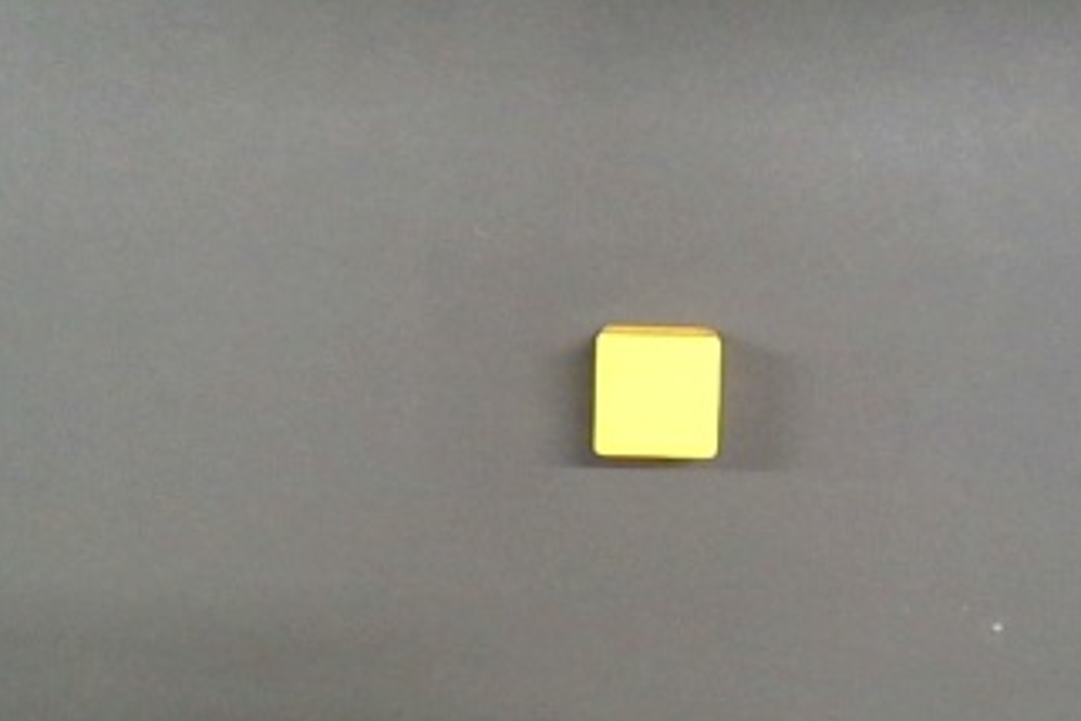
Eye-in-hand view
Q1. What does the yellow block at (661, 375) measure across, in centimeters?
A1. The yellow block at (661, 375): about 4.9 centimeters.

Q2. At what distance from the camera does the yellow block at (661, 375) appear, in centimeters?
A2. 52.8 centimeters, roughly.

